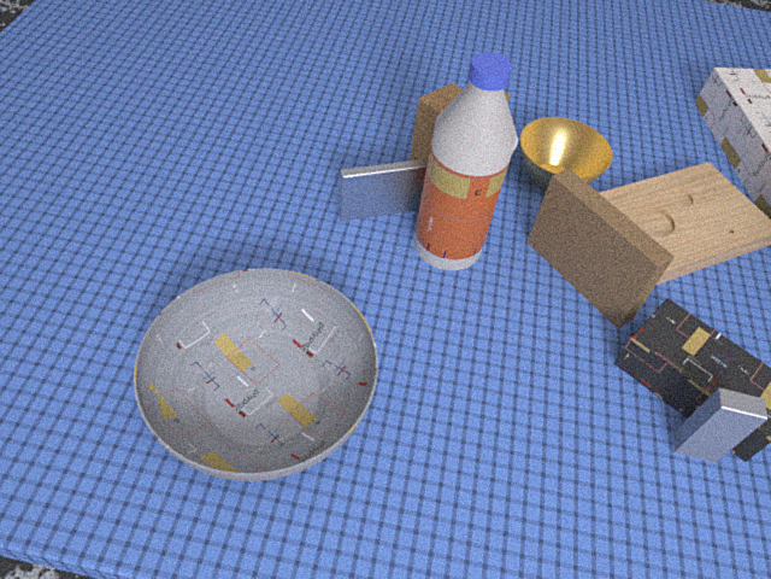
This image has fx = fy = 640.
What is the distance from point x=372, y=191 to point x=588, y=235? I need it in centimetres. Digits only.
20
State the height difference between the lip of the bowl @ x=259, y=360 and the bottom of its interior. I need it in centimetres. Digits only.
5
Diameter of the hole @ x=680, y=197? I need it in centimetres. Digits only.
3
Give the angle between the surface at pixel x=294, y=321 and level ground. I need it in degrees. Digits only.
35
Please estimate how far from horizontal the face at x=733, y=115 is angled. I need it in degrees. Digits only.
90
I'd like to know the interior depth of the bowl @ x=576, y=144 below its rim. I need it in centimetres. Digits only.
4
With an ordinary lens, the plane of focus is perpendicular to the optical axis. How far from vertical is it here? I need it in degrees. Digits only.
51
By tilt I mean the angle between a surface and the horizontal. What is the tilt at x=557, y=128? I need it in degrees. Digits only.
67
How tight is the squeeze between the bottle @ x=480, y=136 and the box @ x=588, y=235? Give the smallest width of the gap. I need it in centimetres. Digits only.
5
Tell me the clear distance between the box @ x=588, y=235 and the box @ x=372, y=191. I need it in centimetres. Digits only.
11
